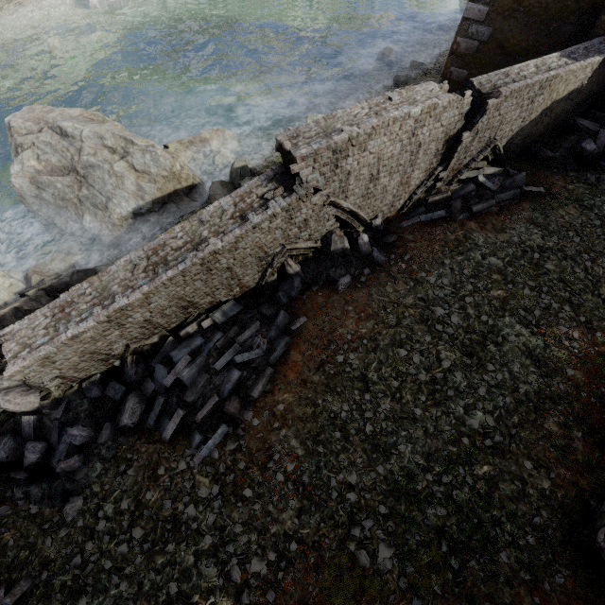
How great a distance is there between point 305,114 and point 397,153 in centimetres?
988

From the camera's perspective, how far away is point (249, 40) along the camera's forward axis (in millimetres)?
20047

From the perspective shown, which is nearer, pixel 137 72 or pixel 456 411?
pixel 456 411

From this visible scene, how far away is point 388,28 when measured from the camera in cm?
1962

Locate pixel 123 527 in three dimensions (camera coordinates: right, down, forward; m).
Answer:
(-3.17, 3.99, 5.35)

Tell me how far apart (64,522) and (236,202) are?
266 inches

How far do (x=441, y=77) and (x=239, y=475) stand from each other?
14922mm

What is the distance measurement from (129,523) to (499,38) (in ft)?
54.9

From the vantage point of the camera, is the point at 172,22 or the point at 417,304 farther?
the point at 172,22

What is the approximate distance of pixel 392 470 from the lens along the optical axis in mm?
5559

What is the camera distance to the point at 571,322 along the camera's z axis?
22.3 ft

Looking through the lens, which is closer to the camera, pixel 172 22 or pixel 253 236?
pixel 253 236

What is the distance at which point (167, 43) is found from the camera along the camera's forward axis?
1972 centimetres

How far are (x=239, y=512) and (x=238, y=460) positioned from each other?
821 mm

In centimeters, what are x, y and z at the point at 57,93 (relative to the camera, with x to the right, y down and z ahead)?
(-1398, -1193, 1723)

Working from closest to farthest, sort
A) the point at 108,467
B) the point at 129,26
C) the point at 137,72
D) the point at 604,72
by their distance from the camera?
the point at 108,467 → the point at 604,72 → the point at 137,72 → the point at 129,26

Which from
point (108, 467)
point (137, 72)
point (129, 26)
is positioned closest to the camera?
point (108, 467)

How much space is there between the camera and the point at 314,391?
630 centimetres

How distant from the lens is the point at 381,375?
20.9 ft

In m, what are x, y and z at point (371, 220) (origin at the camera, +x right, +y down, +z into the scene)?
(1.81, -2.16, 7.98)

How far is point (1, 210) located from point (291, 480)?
55.6 ft

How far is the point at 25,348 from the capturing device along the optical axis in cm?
541

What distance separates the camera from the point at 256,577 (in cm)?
492
